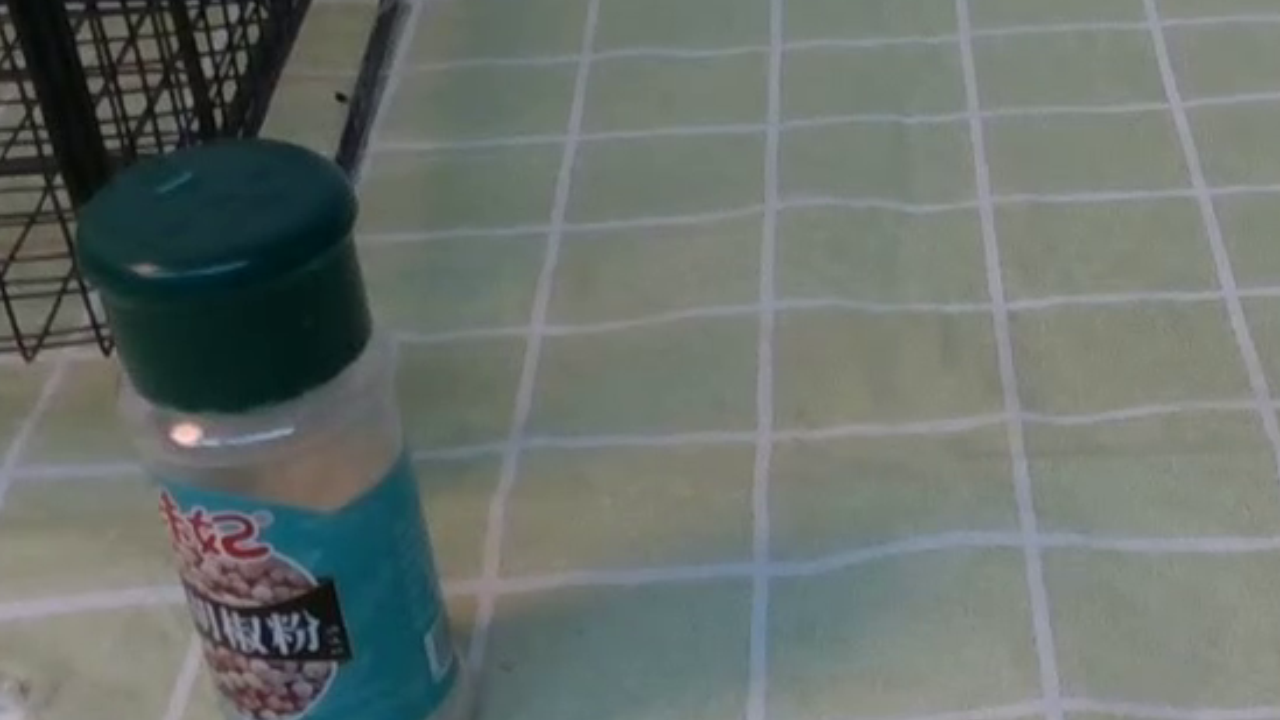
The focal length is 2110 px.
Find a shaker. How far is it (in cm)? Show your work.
Position in the image: (280, 476)
Edges: (160, 508), (405, 450)
Apparent size = √((405 − 160)² + (508 − 450)²) = 252 px
Physical size ≈ 3.5 cm
Depth = focal length × physical size ÷ apparent size = 2110 × 3.5 ÷ 252 = 29.3 cm
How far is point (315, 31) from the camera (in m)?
0.560
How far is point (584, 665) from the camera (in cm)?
35.8
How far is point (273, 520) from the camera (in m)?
0.300
